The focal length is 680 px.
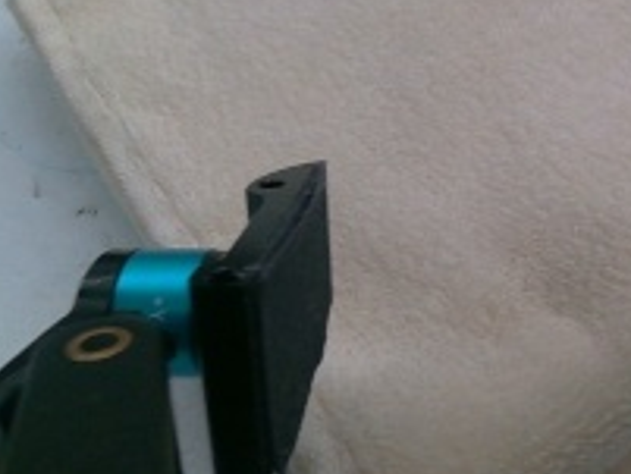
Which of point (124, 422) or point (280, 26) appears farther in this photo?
point (280, 26)

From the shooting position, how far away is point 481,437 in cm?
10.8

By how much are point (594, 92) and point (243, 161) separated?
7.8 cm

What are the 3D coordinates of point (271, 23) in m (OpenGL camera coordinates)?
(-0.010, 0.051, -0.163)

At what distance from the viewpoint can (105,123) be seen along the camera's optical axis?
0.153m

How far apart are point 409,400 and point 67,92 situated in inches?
3.99

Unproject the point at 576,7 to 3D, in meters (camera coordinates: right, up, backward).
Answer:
(0.064, 0.056, -0.156)

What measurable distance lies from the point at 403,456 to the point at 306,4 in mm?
108

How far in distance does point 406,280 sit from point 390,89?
1.86 inches

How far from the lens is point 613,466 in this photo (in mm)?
115

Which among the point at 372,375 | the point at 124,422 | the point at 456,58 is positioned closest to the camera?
the point at 124,422

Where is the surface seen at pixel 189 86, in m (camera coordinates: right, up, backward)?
(-0.027, 0.034, -0.157)

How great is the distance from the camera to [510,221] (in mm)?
129

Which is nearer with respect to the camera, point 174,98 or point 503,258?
point 503,258

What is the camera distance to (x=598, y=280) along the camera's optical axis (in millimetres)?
119

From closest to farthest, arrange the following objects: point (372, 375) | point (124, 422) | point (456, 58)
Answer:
point (124, 422)
point (372, 375)
point (456, 58)

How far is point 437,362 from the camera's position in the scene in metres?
0.116

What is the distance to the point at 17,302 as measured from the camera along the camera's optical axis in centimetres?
16.1

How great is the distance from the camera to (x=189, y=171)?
146 millimetres

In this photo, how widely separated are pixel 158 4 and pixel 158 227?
2.43 inches

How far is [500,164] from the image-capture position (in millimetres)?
136

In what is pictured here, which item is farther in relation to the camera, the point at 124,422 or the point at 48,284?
the point at 48,284
